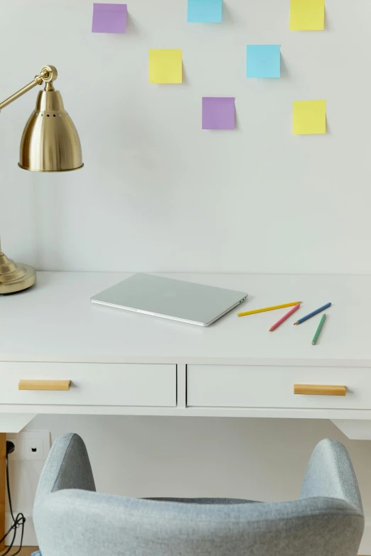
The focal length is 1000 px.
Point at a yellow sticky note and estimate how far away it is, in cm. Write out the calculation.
Position in the image: (165, 66)
Edges: (164, 49), (166, 82)
Size in pixels = sqrt((166 - 164)**2 + (82 - 49)**2) = 33 px
Physical size ~ 7.5 cm
Distance = focal length * physical size / size in pixels = 1000 * 7.5 / 33 = 227.3 cm
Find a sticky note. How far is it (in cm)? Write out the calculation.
Position in the image: (109, 18)
Edges: (93, 20), (126, 15)
Size in pixels = sqrt((126 - 93)**2 + (20 - 15)**2) = 33 px
Physical size ~ 7.4 cm
Distance = focal length * physical size / size in pixels = 1000 * 7.4 / 33 = 224.2 cm
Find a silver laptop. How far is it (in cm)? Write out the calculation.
Position in the image: (170, 299)
Edges: (94, 296), (242, 302)
Size in pixels = sqrt((242 - 94)**2 + (302 - 296)**2) = 148 px
Physical size ~ 31.8 cm
Distance = focal length * physical size / size in pixels = 1000 * 31.8 / 148 = 214.9 cm
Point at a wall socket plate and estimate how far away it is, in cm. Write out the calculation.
Position in the image: (30, 445)
Edges: (7, 439), (50, 444)
Size in pixels = sqrt((50 - 7)**2 + (444 - 439)**2) = 43 px
Physical size ~ 10.8 cm
Distance = focal length * physical size / size in pixels = 1000 * 10.8 / 43 = 251.2 cm
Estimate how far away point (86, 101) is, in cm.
227.1
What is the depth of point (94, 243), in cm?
236.8
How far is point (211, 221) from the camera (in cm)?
234.4
